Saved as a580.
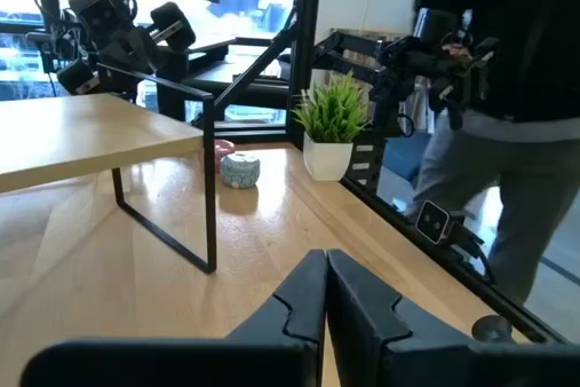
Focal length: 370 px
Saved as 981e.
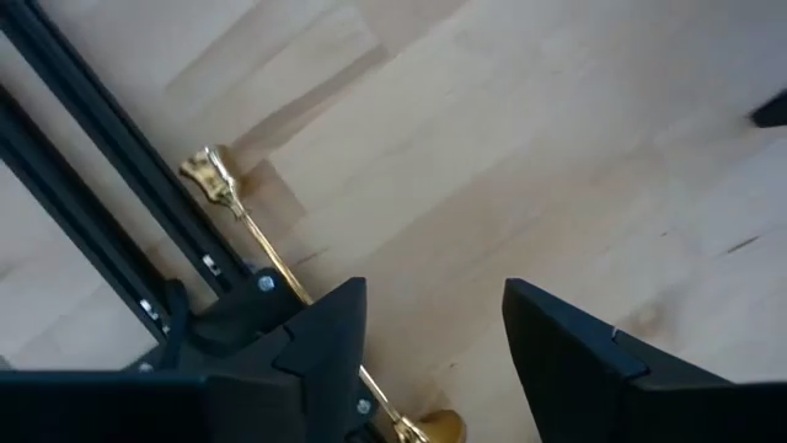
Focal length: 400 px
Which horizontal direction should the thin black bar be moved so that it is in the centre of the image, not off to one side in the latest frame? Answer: Right
